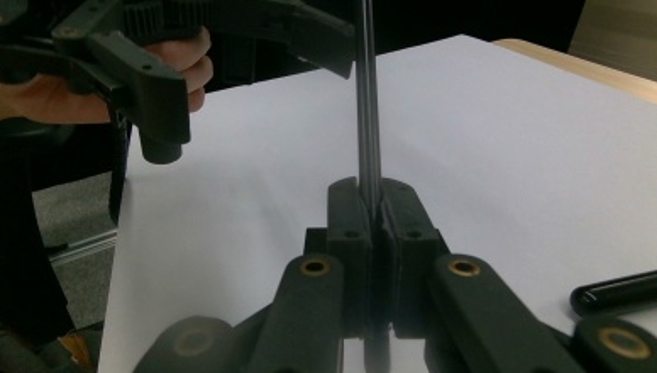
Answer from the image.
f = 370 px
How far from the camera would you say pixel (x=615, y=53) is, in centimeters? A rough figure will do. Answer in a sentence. The estimated depth of pixel (x=615, y=53) from the camera is 133 cm.
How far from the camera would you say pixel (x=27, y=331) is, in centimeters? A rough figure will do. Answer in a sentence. The estimated depth of pixel (x=27, y=331) from the camera is 42 cm.
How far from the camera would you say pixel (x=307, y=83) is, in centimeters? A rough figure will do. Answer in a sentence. The estimated depth of pixel (x=307, y=83) from the camera is 48 cm.
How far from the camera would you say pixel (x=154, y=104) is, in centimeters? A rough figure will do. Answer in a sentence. The estimated depth of pixel (x=154, y=104) from the camera is 11 cm.
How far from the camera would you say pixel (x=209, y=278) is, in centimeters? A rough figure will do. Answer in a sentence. The estimated depth of pixel (x=209, y=278) from the camera is 24 cm.
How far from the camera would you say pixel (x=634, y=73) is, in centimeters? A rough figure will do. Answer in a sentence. The estimated depth of pixel (x=634, y=73) from the camera is 130 cm.
